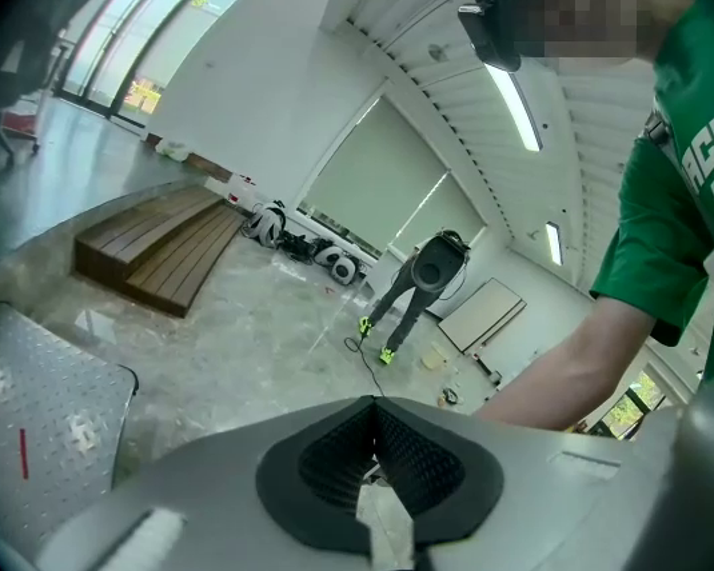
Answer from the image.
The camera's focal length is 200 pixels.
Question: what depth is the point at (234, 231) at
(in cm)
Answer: about 180.7 centimeters

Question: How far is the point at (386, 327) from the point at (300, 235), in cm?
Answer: about 179.1 centimeters

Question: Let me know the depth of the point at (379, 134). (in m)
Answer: about 2.568 meters

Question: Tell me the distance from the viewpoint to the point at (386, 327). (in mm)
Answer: about 2419 millimeters

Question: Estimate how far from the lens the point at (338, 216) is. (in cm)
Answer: about 311.6 centimeters

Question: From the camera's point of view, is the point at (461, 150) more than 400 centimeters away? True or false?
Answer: false

